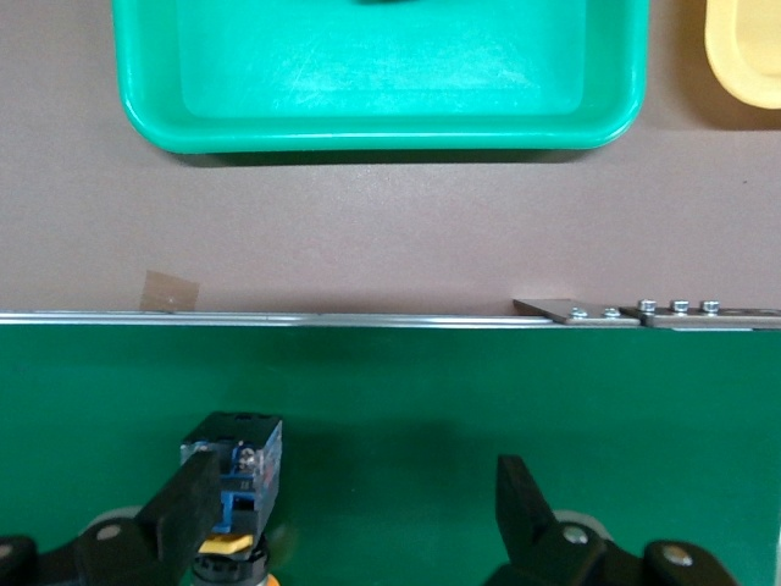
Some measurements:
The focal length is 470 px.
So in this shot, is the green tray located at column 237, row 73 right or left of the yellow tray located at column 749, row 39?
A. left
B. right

A

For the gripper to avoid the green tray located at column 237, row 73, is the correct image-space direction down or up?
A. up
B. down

B

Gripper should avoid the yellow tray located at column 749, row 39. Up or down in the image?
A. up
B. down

B

